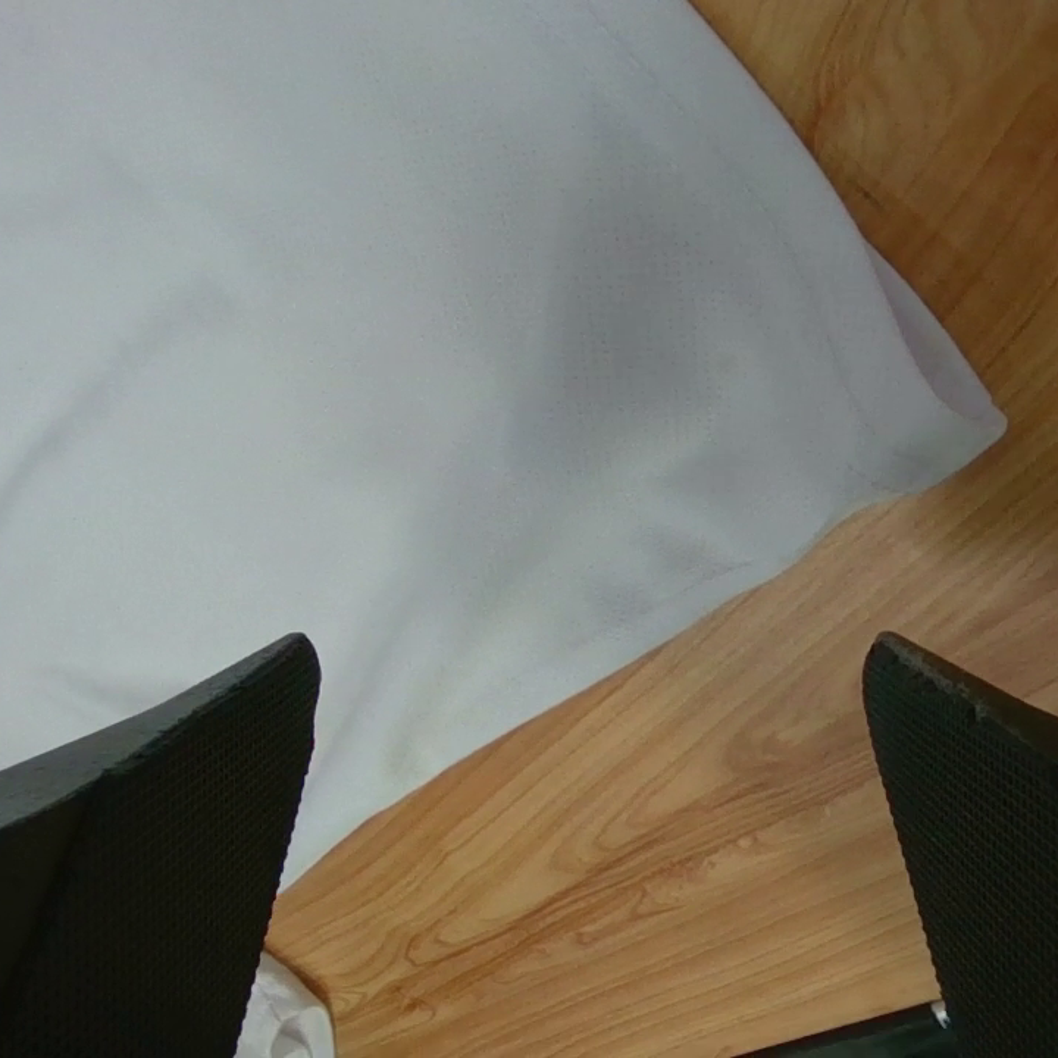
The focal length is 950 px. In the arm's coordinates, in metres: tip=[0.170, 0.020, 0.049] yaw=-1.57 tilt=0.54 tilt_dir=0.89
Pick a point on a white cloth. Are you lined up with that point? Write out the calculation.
White cloth: at (354, 325)
Going straight down, the gripper lands at: (687, 518)
Gap right in the image ≈ -0.074 m
Gap up in the image ≈ 0.027 m
Image right, in the arm's axes = (cos(yaw), sin(yaw)) = (cos(-1.57), sin(-1.57)) = (0.001, -1.000)
Image up, in the arm's axes = (-sin(yaw), cos(yaw)) = (1.000, 0.001)
Move = gap right × image right + gap up × image up = -0.074 × (0.001, -1.000) + 0.027 × (1.000, 0.001) = (0.027, 0.074) m
Target = tip + move = (0.170, 0.020) + (0.027, 0.074) = (0.197, 0.094) m
Length of the move = √(0.027² + 0.074²) = 0.079 m
Lined up (within 0.02 m)? 0.079 ≥ 0.02, so no
